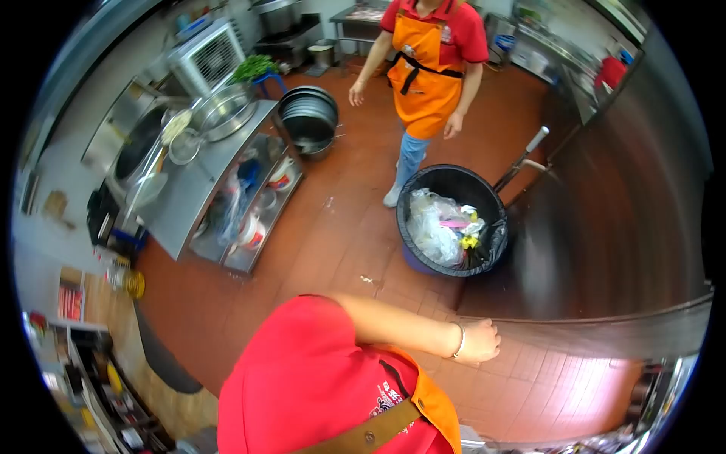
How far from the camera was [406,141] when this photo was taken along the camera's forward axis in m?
1.130

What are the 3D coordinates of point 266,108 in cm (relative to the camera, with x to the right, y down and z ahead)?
(-55.3, -67.9, 108.7)

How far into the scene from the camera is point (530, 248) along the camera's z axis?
2.912ft

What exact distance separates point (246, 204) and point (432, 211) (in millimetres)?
1020

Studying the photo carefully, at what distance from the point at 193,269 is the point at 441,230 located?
1.785m

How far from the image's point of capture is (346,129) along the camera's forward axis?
176.8cm

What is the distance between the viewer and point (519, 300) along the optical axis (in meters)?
0.942

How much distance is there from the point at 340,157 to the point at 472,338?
1617 millimetres

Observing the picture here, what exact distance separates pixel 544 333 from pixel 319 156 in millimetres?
1915

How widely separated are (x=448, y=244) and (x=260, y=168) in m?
1.164

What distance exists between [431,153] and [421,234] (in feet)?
2.457

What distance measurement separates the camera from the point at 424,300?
1.363m

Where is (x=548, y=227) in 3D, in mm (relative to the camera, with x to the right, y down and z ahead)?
(861, -9, 846)

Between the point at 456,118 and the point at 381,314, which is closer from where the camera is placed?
the point at 381,314

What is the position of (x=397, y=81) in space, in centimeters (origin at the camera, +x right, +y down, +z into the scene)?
(14.7, -67.8, 90.3)

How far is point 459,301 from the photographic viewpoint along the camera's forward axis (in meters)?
1.298

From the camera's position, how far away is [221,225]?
1.106 meters

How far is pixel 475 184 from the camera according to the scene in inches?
40.54

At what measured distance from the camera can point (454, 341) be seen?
0.313 meters
